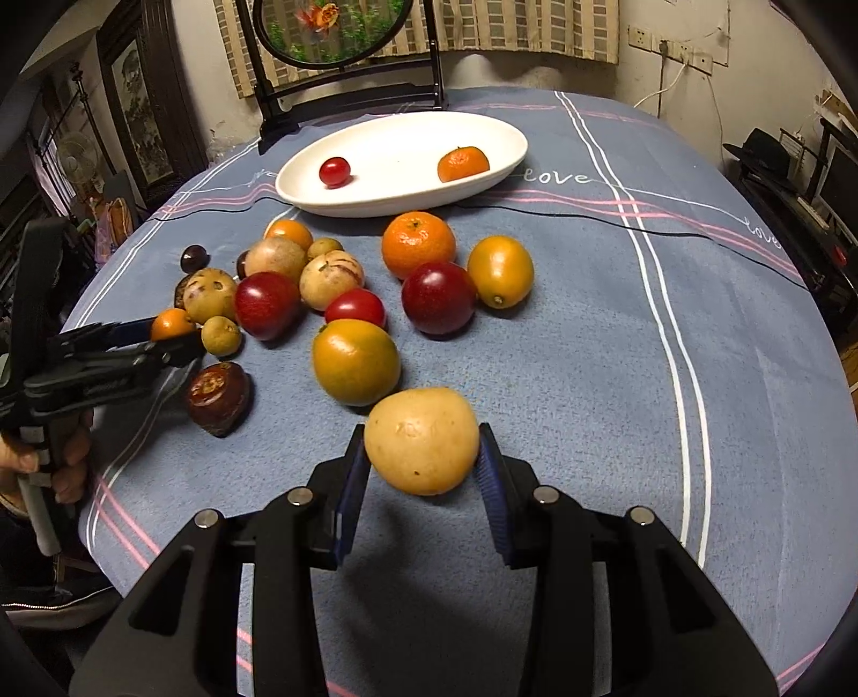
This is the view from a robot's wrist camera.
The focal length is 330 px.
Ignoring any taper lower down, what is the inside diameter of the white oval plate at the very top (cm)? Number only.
24
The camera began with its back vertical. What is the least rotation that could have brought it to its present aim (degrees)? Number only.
52
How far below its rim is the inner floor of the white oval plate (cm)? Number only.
3
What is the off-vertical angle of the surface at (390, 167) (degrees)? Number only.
88
